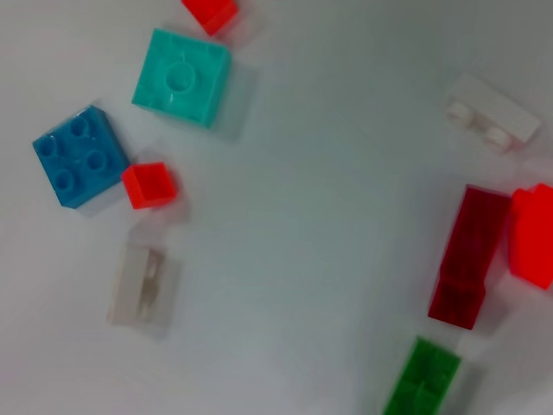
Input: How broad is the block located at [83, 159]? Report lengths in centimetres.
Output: 3.2
